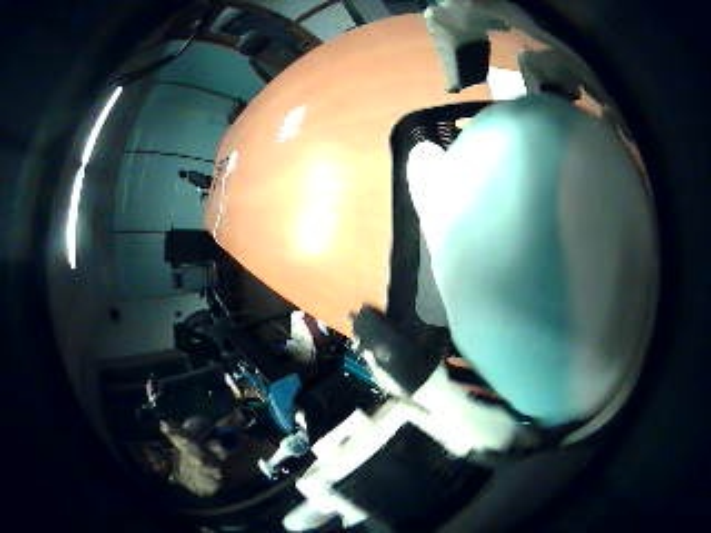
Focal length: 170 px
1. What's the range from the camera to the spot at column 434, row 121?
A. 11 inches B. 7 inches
B
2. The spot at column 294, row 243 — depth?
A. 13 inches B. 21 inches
B
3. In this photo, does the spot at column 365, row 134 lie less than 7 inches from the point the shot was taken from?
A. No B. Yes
A
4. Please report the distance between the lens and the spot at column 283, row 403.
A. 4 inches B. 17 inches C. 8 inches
B
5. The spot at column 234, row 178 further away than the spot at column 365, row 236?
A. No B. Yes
B
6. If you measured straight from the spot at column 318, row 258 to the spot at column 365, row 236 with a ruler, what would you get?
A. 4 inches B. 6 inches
B
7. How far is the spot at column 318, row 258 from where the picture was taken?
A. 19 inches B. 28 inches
A
